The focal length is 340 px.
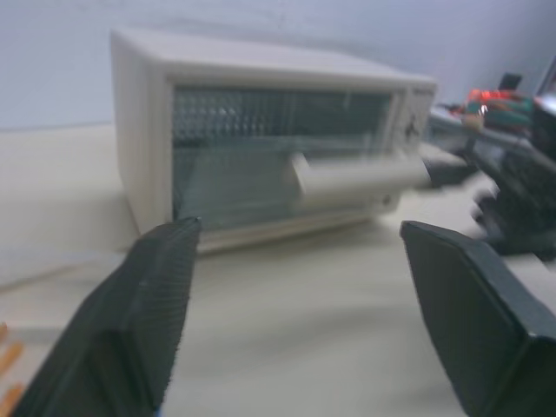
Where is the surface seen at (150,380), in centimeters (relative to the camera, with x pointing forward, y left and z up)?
(6.6, 2.5, -3.3)

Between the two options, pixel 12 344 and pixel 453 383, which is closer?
pixel 453 383

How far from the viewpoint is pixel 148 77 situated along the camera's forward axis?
237mm

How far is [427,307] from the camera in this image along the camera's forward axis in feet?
0.280

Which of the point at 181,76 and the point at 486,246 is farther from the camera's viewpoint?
the point at 181,76

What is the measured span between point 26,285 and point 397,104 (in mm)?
386

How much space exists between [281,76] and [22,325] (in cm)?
27.7

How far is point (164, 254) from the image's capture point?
0.074m

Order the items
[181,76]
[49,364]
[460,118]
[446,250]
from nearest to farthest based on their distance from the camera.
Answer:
[49,364] → [446,250] → [181,76] → [460,118]

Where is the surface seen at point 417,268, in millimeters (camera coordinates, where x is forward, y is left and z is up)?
(92, -38, -16)

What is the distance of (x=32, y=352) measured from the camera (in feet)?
0.779

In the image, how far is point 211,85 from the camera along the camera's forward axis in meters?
0.256

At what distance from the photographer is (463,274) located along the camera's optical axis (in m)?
0.071

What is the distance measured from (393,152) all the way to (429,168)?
0.214ft

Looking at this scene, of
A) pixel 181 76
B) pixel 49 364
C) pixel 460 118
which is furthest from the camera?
pixel 460 118

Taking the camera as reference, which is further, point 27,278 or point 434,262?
point 27,278

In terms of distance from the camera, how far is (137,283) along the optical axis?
66 millimetres

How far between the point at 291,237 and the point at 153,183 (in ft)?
0.547

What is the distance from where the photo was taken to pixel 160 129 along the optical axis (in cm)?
25.2

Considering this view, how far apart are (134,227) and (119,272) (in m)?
0.319

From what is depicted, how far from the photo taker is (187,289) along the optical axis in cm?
8.6

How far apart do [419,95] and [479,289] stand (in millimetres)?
340

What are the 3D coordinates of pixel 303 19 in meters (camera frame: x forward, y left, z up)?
(0.766, -0.058, 0.430)
